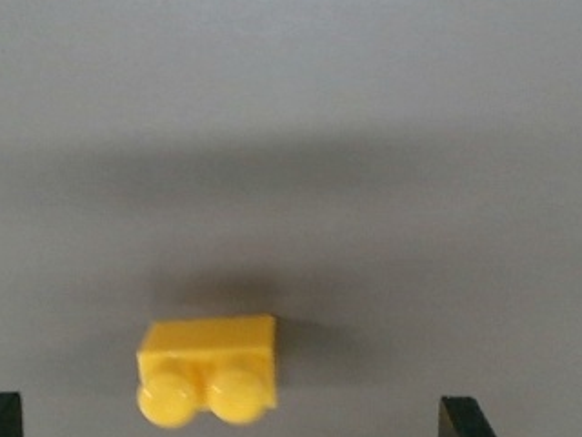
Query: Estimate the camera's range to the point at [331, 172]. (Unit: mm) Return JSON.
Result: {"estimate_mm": 347}
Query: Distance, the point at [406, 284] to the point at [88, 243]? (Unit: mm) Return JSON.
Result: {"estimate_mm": 162}
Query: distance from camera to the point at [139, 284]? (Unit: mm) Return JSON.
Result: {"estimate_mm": 363}
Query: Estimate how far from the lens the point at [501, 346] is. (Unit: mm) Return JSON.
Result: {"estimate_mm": 373}
